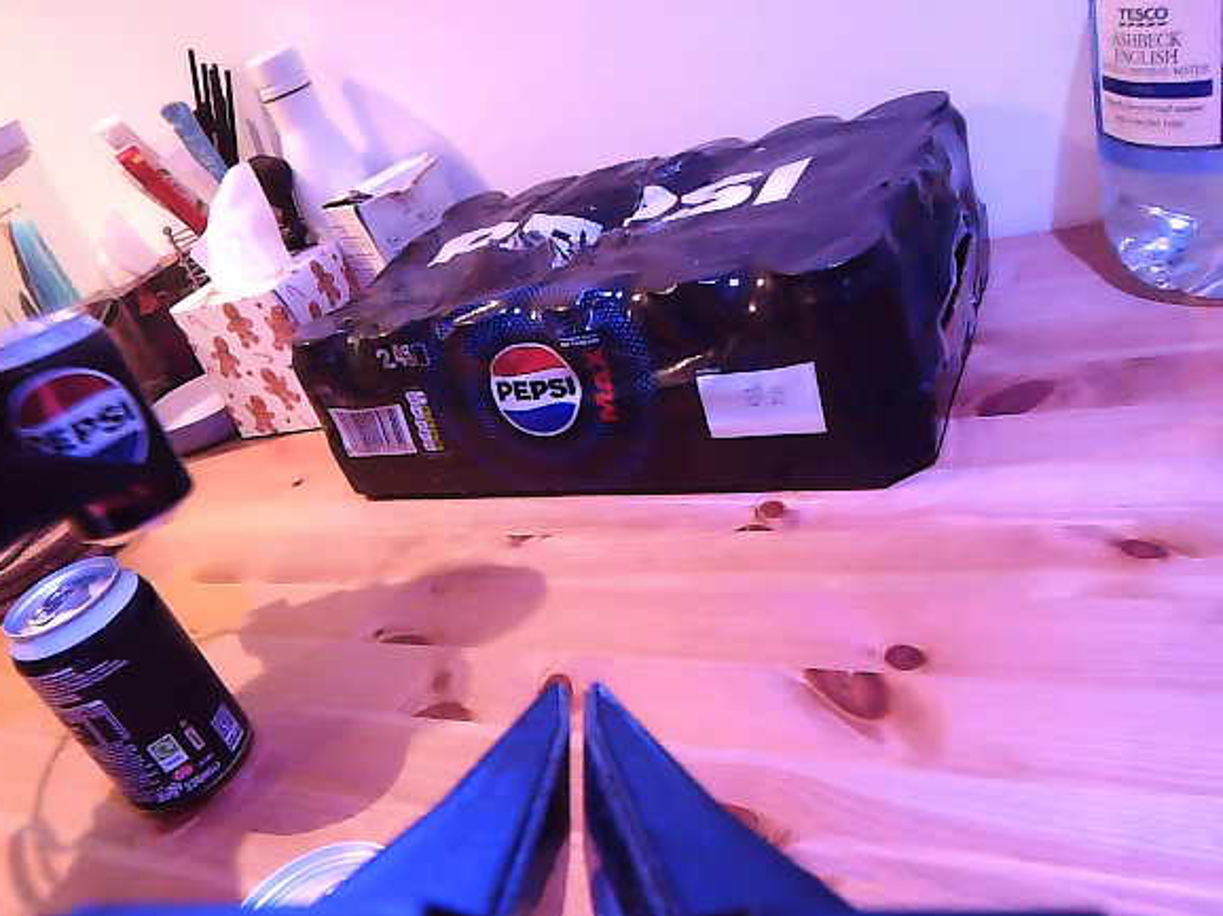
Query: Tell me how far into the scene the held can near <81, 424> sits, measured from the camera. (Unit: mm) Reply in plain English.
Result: The depth is 473 mm.
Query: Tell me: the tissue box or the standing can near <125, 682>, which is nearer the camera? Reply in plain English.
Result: That would be the standing can.
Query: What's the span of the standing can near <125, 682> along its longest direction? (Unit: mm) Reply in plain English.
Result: It measures roughly 128 mm.
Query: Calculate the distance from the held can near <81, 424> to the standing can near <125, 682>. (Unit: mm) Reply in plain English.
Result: Roughly 135 mm.
